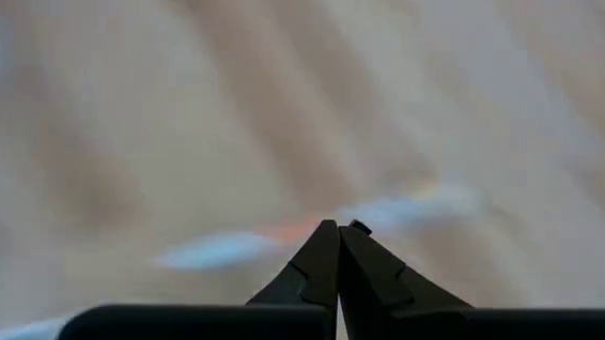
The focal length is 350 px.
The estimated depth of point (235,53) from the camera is 21.8 cm.
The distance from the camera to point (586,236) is 20.4 cm.
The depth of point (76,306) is 20.1 cm.
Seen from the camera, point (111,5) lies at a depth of 22.2 cm.
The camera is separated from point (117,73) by 21.7 cm.
